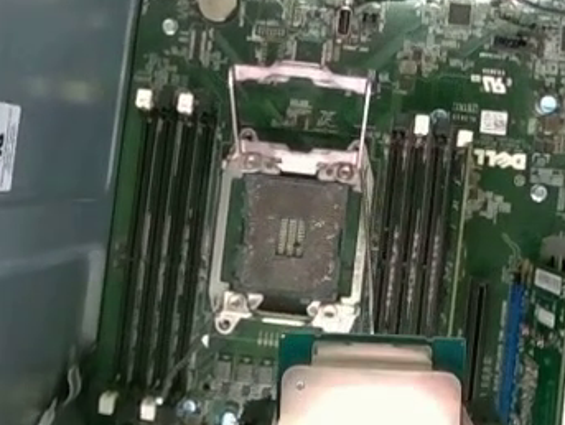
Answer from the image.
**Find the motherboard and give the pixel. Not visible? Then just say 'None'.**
518,84

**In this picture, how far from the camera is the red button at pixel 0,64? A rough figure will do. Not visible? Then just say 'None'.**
None

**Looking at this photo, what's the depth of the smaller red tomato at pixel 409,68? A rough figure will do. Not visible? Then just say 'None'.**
None

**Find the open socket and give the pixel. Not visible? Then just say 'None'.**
285,233

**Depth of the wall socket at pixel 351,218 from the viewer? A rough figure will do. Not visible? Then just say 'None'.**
None

